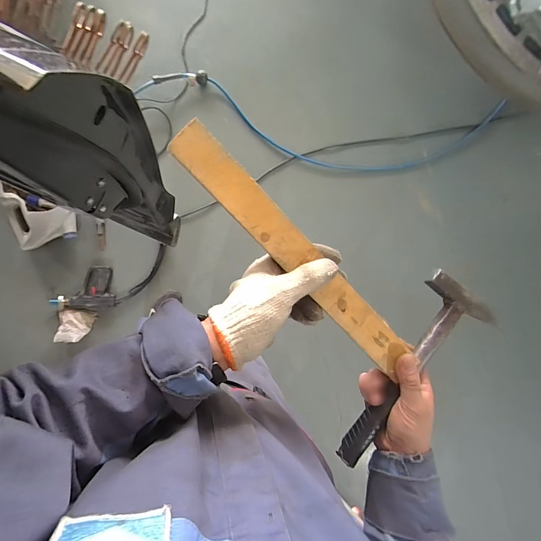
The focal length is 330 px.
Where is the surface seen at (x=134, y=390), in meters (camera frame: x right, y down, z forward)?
(-0.115, 0.101, 0.279)

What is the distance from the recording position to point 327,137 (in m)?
1.69

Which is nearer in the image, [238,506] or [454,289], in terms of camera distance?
[238,506]

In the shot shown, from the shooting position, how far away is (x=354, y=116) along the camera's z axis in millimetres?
1645

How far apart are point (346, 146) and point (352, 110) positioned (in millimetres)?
166

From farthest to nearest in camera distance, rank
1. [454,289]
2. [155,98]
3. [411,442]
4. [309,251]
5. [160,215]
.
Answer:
[155,98], [160,215], [454,289], [411,442], [309,251]

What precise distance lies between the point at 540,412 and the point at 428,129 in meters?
1.67

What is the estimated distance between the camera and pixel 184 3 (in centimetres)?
147.4

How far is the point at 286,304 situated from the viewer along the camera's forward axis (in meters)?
0.31

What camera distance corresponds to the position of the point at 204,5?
152.5 centimetres

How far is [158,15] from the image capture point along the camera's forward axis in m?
1.44

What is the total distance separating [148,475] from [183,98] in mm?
1642

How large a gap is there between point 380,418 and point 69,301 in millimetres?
1393

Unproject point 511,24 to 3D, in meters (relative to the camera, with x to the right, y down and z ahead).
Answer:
(0.957, -0.976, 1.309)

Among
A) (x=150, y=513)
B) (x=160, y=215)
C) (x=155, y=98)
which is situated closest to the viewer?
(x=150, y=513)

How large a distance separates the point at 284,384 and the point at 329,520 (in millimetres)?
1465

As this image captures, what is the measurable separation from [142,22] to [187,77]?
0.28 metres

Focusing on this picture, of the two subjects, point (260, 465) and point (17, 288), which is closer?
point (260, 465)

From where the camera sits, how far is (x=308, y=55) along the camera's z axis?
62.28 inches

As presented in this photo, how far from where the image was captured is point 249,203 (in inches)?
12.57

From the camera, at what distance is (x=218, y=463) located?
27.7 centimetres

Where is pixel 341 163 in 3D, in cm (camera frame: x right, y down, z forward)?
(37.5, -56.6, 174.4)

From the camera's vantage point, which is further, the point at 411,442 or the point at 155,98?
the point at 155,98
